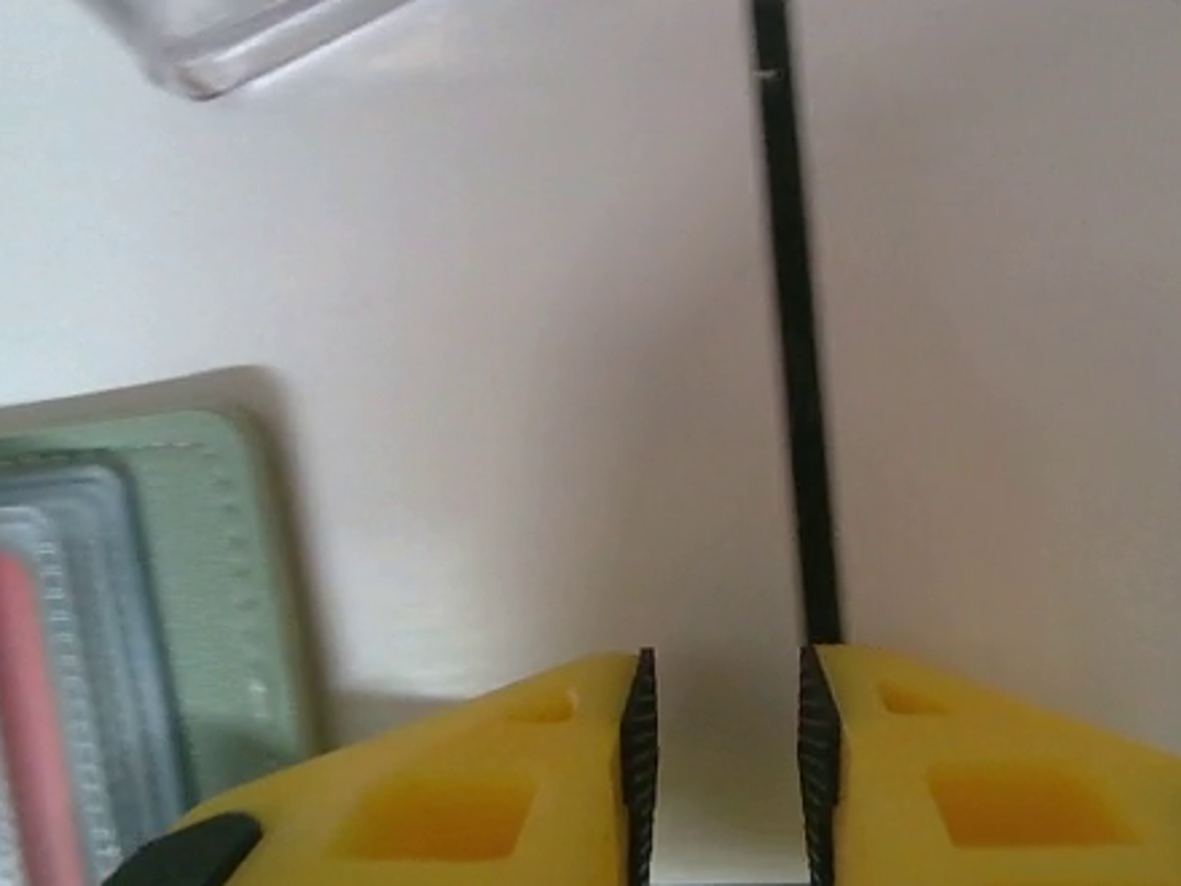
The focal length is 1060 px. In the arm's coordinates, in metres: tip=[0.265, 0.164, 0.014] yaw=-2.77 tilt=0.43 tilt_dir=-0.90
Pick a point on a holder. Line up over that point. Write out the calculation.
Holder: pixel (253, 549)
Going straight down, the gripper lands at: (735, 681)
Offset right in the image ≈ -0.047 m
Offset up in the image ≈ 0.012 m
Image right, in the arm's axes = (cos(yaw), sin(yaw)) = (cos(-2.77), sin(-2.77)) = (-0.932, -0.363)
Image up, in the arm's axes = (-sin(yaw), cos(yaw)) = (0.363, -0.932)
Move = offset right × image right + offset up × image up = -0.047 × (-0.932, -0.363) + 0.012 × (0.363, -0.932) = (0.048, 0.006) m
Target = tip + move = (0.265, 0.164) + (0.048, 0.006) = (0.313, 0.170) m
Length of the move = √(0.048² + 0.006²) = 0.048 m
Lined up before moving (within 0.02 m)? 0.048 ≥ 0.02, so no
